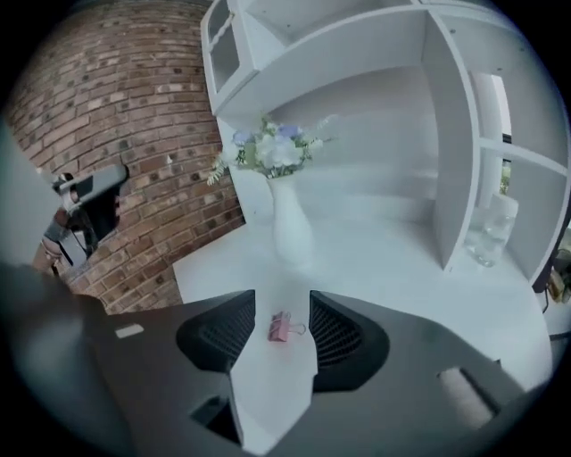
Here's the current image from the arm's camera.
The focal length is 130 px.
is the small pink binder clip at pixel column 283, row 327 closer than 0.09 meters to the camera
Nope
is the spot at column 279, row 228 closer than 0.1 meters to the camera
Nope
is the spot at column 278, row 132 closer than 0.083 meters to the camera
Nope
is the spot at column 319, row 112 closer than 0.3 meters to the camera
Nope
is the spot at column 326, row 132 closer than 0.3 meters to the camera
Nope
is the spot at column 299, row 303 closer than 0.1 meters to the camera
Nope
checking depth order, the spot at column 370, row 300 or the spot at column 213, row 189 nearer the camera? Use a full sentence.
Of the spot at column 370, row 300 and the spot at column 213, row 189, the shallower in depth is the spot at column 370, row 300.
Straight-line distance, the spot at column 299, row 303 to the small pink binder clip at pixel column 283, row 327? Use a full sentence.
The distance separating the spot at column 299, row 303 and the small pink binder clip at pixel column 283, row 327 is roughly 0.056 meters.
